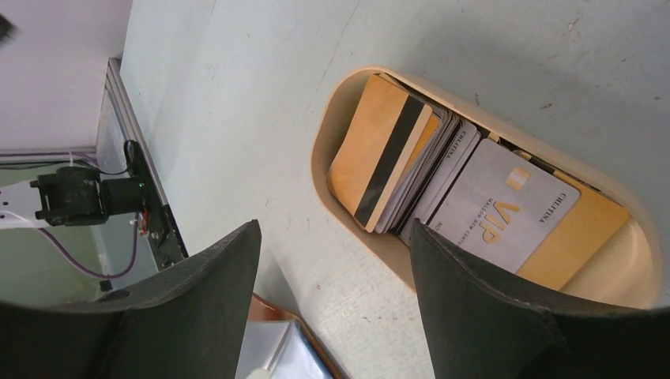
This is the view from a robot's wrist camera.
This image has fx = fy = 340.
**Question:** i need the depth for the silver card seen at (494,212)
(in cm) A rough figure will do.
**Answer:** 19 cm.

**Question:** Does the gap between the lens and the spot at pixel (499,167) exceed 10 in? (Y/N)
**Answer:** N.

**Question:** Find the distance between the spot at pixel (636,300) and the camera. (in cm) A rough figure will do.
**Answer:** 15 cm.

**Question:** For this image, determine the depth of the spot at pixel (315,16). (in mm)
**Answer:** 283 mm.

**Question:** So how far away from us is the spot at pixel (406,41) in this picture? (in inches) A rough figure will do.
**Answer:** 9 in.

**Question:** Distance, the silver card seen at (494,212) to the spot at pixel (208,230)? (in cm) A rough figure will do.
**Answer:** 39 cm.

